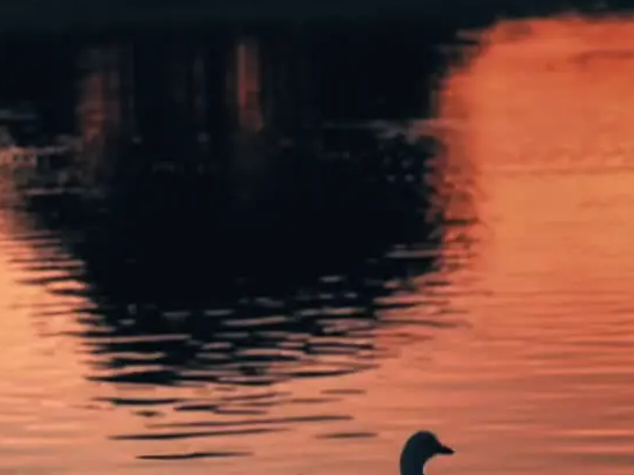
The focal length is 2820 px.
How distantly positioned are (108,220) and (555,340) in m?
9.74

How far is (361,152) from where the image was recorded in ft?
115

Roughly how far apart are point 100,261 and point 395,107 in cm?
1498

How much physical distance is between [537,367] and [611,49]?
30291mm

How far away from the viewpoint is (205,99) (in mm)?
43676

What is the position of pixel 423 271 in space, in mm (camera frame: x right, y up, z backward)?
(921, -295, -24399)

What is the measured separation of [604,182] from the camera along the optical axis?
30.2 m

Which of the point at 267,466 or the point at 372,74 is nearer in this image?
the point at 267,466

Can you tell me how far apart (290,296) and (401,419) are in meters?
5.57

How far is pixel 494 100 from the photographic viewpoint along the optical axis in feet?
133

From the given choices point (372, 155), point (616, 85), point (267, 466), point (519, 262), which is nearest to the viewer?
point (267, 466)

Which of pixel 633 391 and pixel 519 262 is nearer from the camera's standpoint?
pixel 633 391

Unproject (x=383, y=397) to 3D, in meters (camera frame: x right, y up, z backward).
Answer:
(0.44, -1.07, -18.76)

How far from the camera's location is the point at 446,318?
21710mm

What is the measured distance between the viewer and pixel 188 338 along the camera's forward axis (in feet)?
71.2

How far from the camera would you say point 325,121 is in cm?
3940

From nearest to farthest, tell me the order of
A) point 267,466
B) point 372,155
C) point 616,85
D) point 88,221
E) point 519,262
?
1. point 267,466
2. point 519,262
3. point 88,221
4. point 372,155
5. point 616,85

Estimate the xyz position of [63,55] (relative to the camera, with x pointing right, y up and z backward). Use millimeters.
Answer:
(-4926, 3543, -54712)

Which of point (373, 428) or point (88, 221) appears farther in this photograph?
point (88, 221)

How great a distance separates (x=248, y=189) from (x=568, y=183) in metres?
3.83

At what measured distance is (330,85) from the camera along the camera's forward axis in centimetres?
4494

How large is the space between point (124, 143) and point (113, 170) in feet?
11.3

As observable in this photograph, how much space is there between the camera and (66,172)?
34042 millimetres
